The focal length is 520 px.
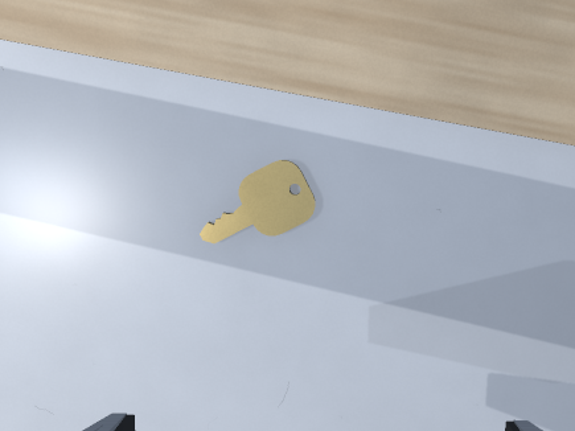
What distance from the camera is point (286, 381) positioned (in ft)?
0.643

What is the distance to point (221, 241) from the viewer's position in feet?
0.625

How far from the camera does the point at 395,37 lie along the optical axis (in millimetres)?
174

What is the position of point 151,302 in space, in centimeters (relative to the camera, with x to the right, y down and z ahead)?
(-5.0, 3.2, 19.6)

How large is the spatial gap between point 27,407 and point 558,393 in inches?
8.07

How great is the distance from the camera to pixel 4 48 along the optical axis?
0.188m

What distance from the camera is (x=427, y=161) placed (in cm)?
18.0

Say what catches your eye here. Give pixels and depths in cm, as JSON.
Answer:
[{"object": "key", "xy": [266, 204], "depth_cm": 18.3}]

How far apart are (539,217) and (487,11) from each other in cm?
7.3

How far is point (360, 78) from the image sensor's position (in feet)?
0.580

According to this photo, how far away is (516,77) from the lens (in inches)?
6.77

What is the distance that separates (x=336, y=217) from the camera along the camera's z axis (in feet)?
0.609

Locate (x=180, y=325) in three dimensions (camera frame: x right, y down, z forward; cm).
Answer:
(-4.0, 4.1, 19.6)

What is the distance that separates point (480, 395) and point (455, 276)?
0.161 ft
